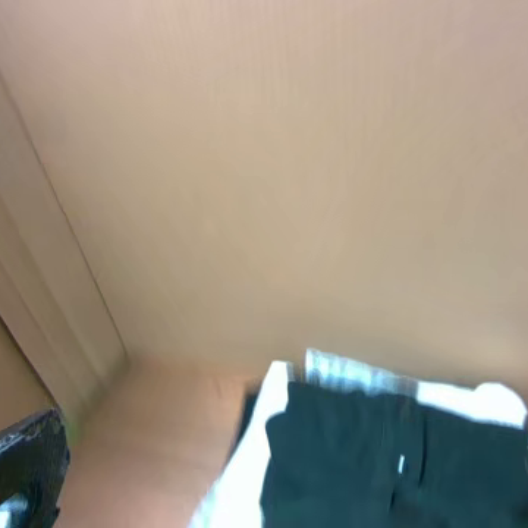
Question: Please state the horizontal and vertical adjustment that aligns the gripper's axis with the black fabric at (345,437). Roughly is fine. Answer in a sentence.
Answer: Shift 0.03 m right and 0.17 m down.

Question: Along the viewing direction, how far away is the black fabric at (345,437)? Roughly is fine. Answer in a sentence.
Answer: I'd say 0.32 m.

